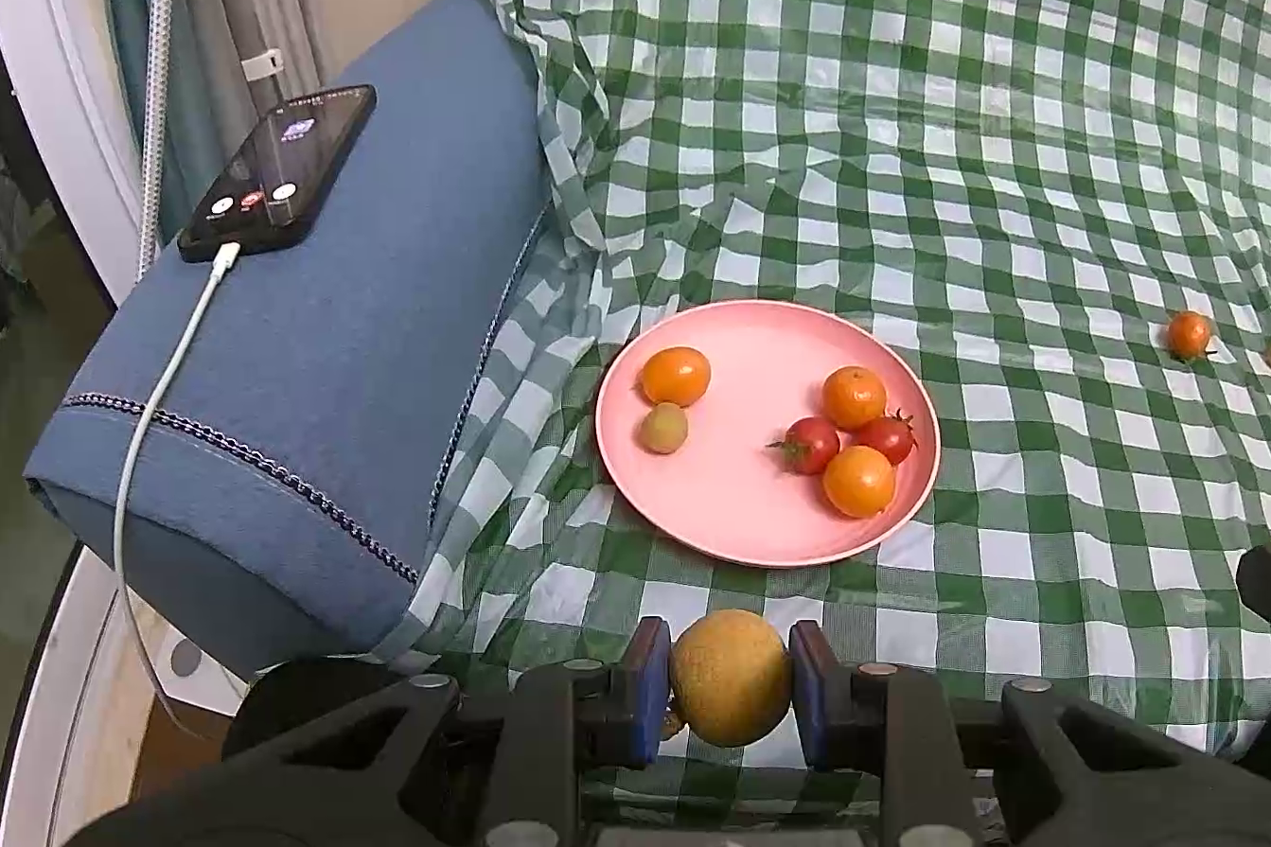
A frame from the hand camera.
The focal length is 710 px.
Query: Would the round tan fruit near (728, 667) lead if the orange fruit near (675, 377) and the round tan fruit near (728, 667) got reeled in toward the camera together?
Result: Yes
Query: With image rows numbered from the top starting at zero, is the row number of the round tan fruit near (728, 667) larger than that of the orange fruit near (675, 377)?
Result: Yes
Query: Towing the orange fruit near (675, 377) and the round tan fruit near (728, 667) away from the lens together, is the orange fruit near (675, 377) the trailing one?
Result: No
